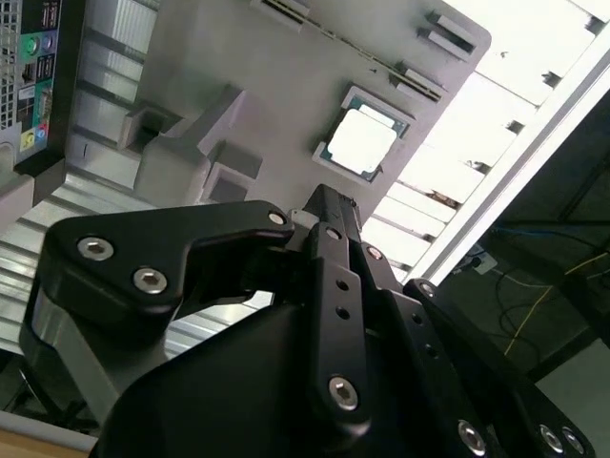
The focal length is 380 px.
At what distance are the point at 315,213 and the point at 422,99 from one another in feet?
0.53

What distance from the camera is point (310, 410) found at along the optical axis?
0.06 metres

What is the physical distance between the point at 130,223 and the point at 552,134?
331 millimetres

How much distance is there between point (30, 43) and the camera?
23.9cm

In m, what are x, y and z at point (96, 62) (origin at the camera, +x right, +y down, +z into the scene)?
(-0.158, -0.125, 0.286)

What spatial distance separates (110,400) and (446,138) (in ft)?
0.99

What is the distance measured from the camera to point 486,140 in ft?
1.01

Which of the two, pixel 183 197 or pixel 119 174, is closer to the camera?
pixel 183 197

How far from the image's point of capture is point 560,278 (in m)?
1.34

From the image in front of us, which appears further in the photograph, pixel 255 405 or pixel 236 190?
pixel 236 190

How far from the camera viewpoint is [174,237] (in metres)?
0.09

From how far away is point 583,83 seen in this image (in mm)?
280

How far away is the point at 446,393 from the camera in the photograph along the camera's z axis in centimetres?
7.3

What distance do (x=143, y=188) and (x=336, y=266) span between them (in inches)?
4.60

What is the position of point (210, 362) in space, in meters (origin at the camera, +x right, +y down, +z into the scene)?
(-0.017, 0.024, 0.067)

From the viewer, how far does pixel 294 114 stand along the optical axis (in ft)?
0.97

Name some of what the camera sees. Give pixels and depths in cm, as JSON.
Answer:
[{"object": "cpu", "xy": [360, 144], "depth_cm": 29.0}]

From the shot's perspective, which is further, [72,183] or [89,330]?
[72,183]
